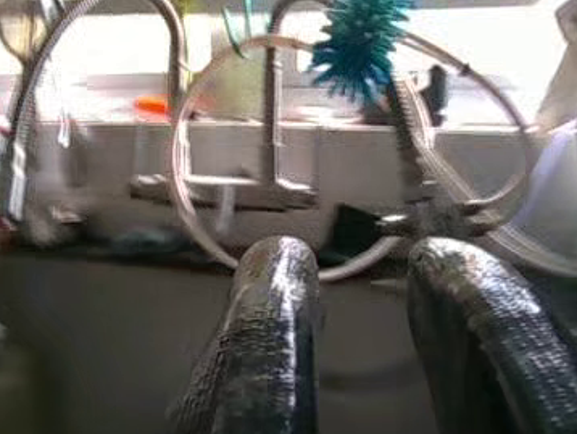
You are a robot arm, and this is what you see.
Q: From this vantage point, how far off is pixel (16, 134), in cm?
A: about 46.9 cm
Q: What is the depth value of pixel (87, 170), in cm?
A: about 69.2 cm
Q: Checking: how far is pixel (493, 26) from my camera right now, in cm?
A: about 59.1 cm
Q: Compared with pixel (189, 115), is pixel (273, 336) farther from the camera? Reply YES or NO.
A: NO
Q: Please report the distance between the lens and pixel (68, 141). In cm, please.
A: about 69.3 cm
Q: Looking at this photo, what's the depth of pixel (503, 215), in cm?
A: about 44.6 cm
